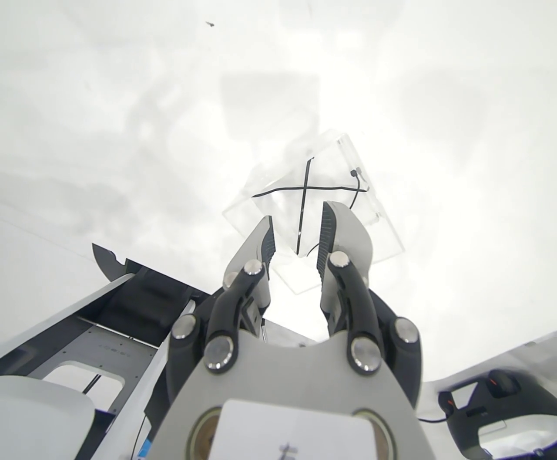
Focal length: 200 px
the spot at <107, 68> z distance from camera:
131 mm.
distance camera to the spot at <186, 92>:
135 mm.
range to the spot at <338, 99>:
132 mm.
